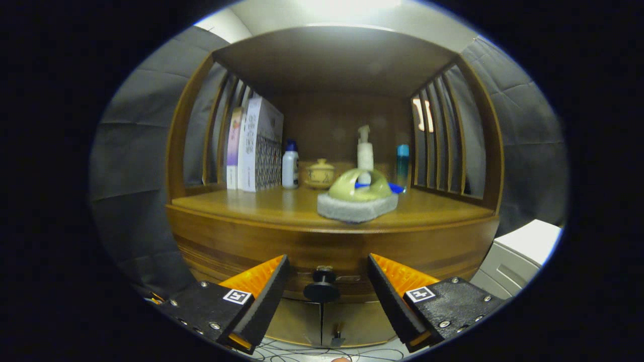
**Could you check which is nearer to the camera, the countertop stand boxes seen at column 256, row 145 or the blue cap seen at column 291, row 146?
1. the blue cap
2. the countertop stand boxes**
2

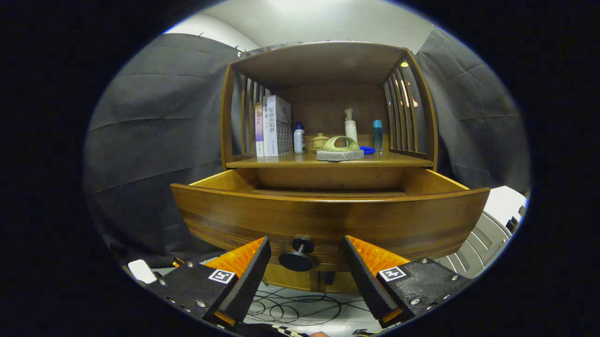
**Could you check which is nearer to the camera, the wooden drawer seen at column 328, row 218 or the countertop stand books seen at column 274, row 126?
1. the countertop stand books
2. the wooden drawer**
2

